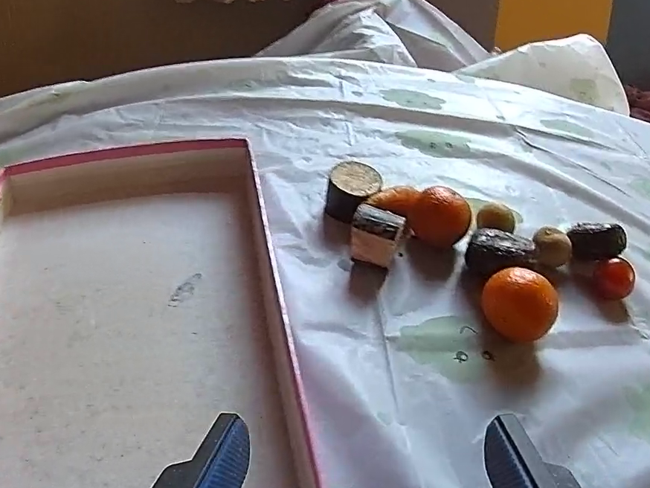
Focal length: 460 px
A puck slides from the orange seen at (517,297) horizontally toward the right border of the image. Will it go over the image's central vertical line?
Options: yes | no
no

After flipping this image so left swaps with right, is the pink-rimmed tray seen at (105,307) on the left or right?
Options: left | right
right

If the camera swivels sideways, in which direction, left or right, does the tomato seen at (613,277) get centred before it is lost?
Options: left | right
right

